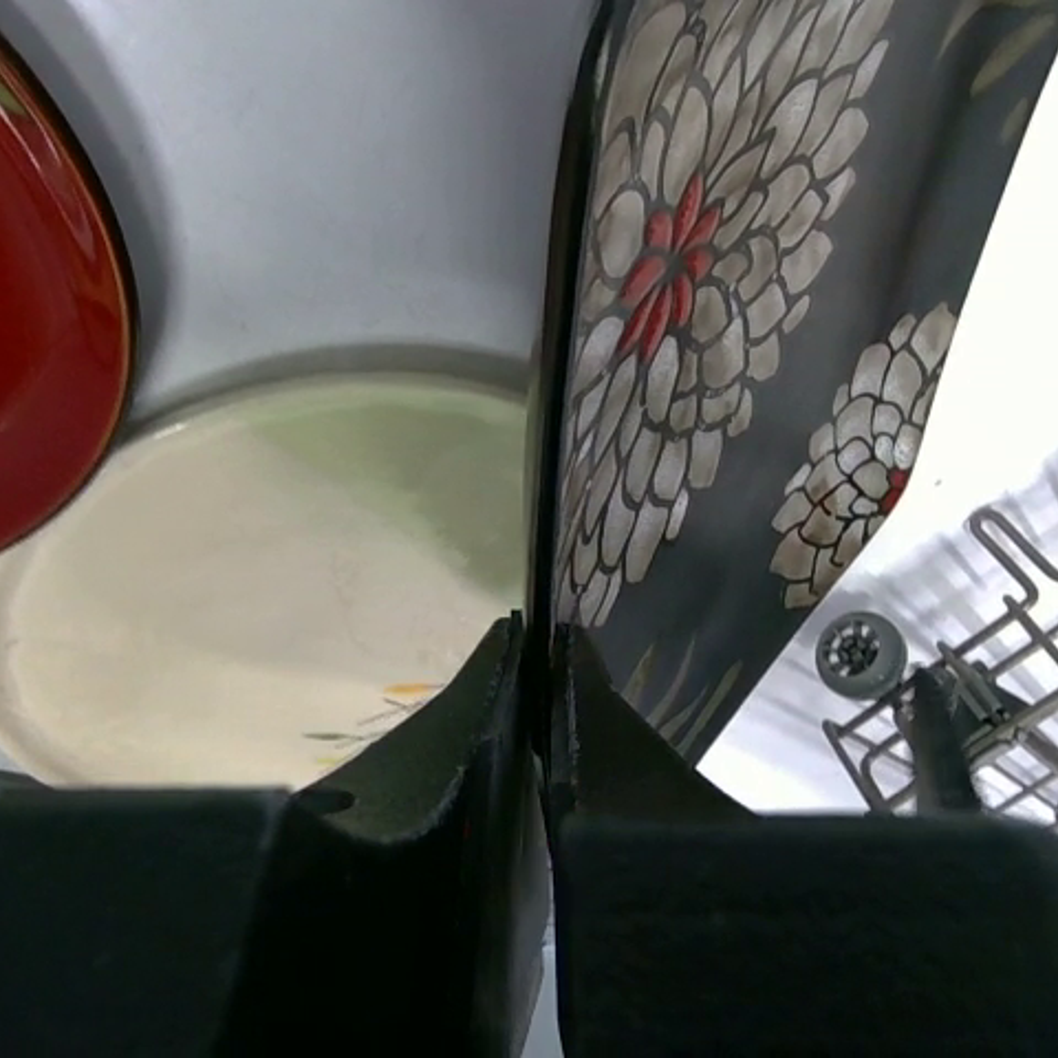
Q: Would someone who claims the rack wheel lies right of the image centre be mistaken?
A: No.
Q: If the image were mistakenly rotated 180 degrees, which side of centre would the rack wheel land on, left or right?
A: Left.
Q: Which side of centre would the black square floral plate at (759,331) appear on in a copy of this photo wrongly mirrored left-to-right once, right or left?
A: Left.
